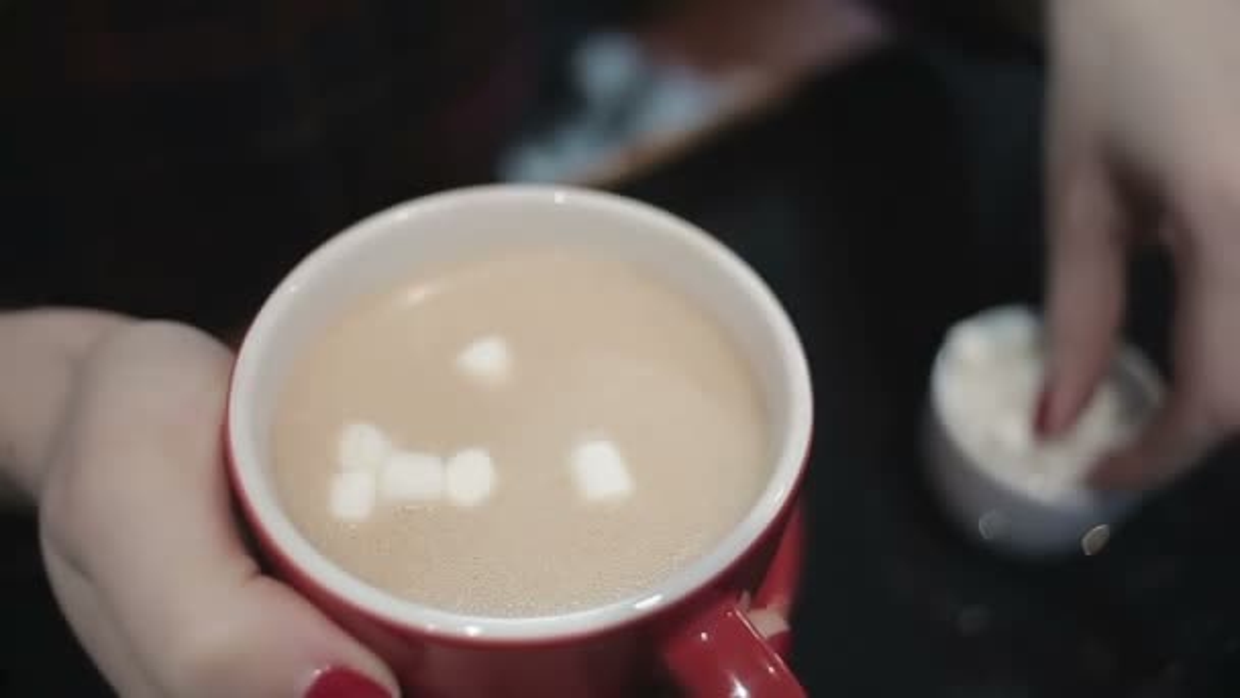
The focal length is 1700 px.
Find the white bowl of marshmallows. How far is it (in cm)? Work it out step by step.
Location: (1008, 445)
Edges: (967, 319), (1088, 554)
Span in the image = sqrt((1088 - 967)^2 + (554 - 319)^2) = 264 px
True span: about 6.0 cm
Depth = focal length * true span / span in the image = 1700 * 6.0 / 264 = 38.6 cm
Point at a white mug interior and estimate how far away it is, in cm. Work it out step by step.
Location: (486, 235)
Edges: (233, 378), (800, 350)
Span in the image = sqrt((800 - 233)^2 + (378 - 350)^2) = 568 px
True span: about 9.8 cm
Depth = focal length * true span / span in the image = 1700 * 9.8 / 568 = 29.3 cm
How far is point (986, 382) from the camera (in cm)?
39.8
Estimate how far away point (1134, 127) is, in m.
0.332
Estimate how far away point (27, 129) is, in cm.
36.7
